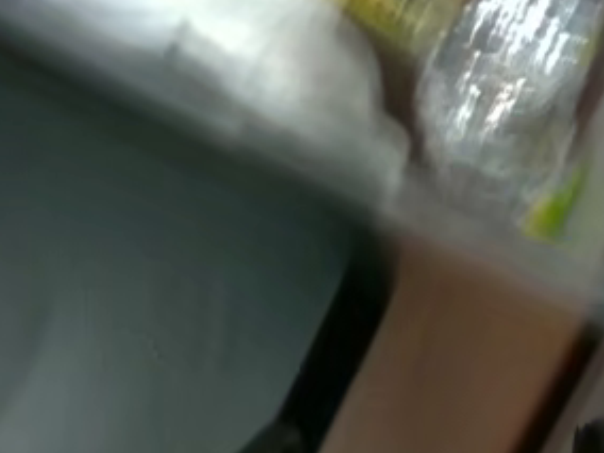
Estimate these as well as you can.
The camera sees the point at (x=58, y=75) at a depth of 0.246 m.
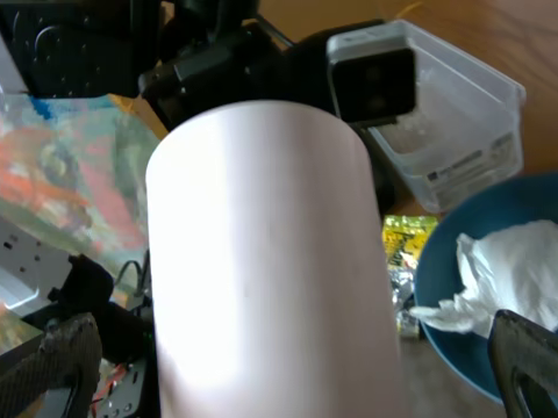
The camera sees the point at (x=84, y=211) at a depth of 1.085 m.
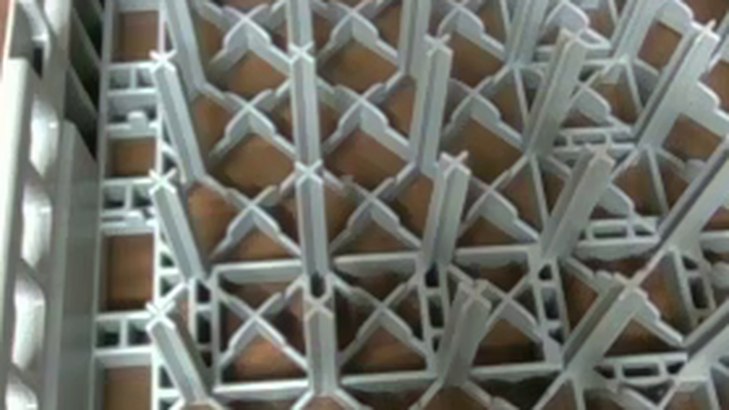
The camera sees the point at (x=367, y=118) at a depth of 0.411 m.
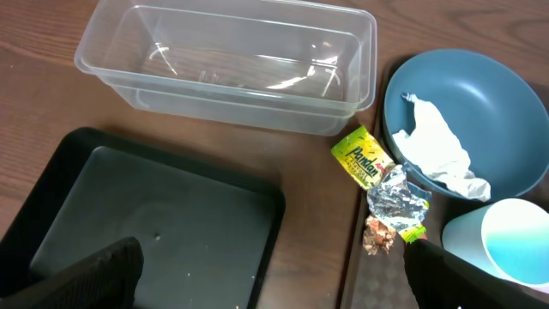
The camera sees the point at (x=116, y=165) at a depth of 0.354 m.
